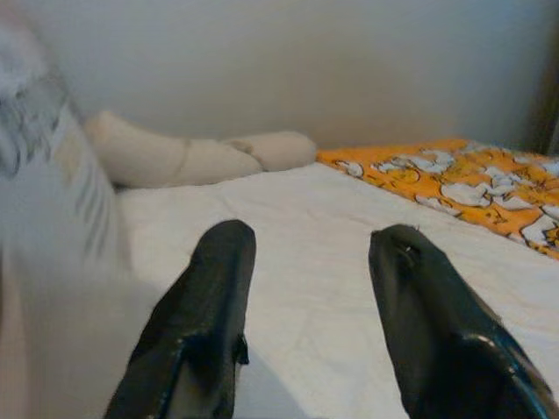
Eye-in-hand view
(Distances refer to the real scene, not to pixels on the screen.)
What's the length of the vector from the point at 318,293 to the point at 422,180? -> Approx. 652 millimeters.
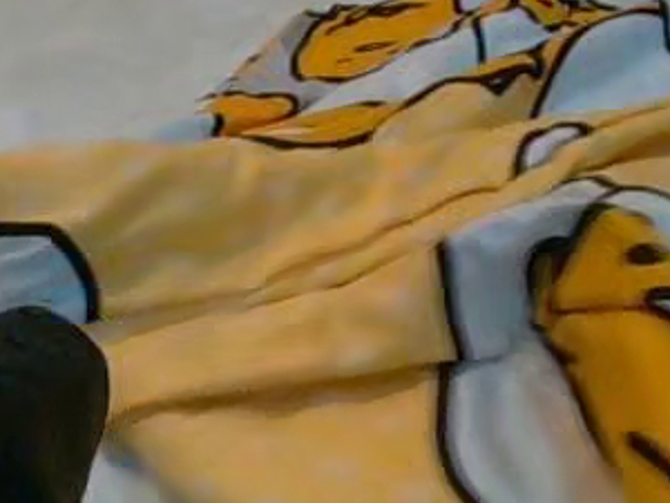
What's the length of the vector from the point at 365,83 to the point at 423,233? -> Approx. 176 millimeters.
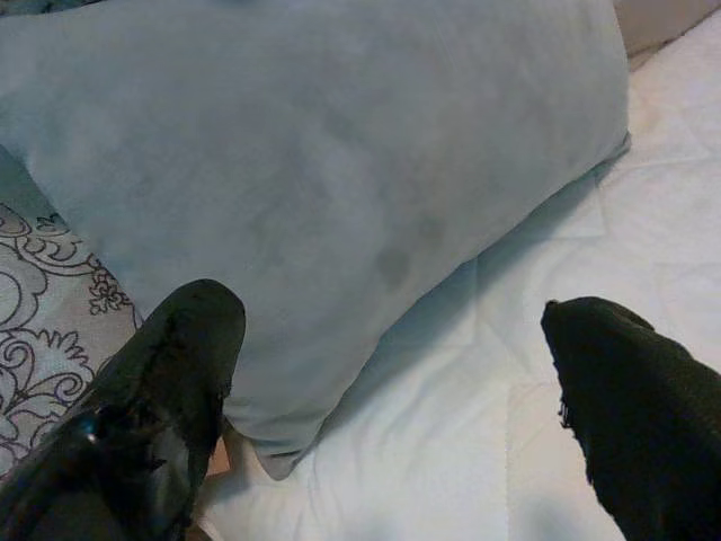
What's the length of the vector from the point at 475,67 to the point at 114,388? -> Approx. 217 millimeters.
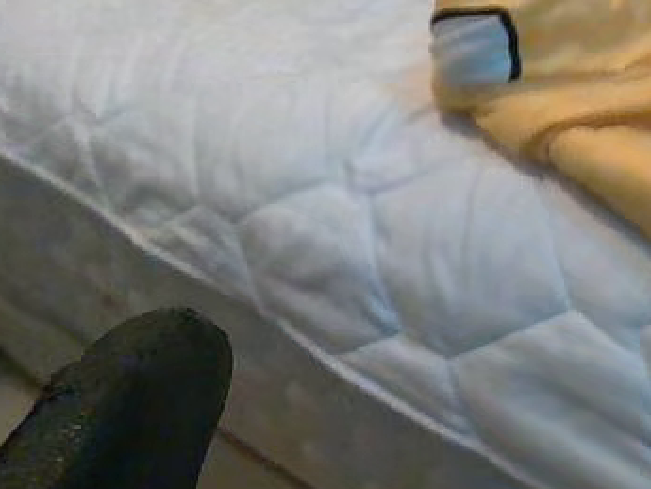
What's the length of the vector from the point at 217,133 to the point at 574,488? -> Approx. 334 millimeters.
